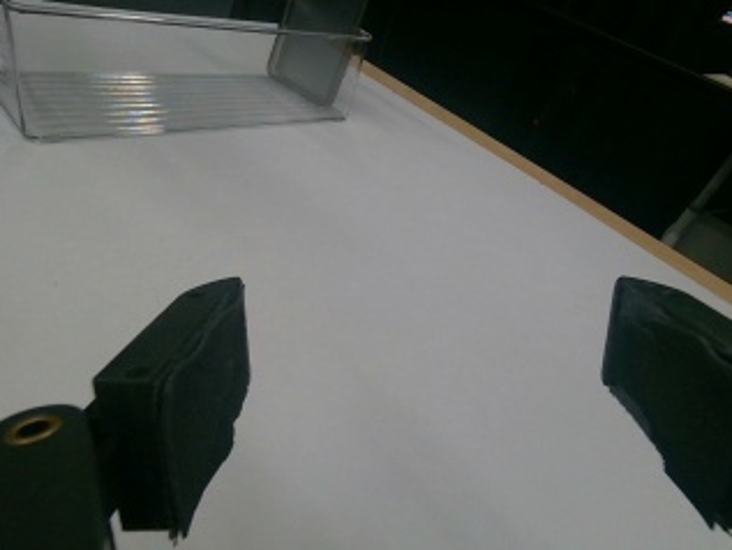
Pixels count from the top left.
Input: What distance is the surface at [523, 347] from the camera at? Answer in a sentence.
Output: From the lens, the surface at [523, 347] is about 10.6 inches away.
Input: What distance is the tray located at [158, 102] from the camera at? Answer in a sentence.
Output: From the lens, the tray located at [158, 102] is about 13.9 inches away.
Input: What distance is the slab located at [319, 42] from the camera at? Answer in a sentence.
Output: From the lens, the slab located at [319, 42] is about 15.6 inches away.
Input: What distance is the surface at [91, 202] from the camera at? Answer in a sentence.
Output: From the lens, the surface at [91, 202] is about 10.4 inches away.
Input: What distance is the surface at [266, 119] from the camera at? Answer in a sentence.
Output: From the lens, the surface at [266, 119] is about 15.6 inches away.
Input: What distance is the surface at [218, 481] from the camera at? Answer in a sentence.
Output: From the lens, the surface at [218, 481] is about 6.6 inches away.
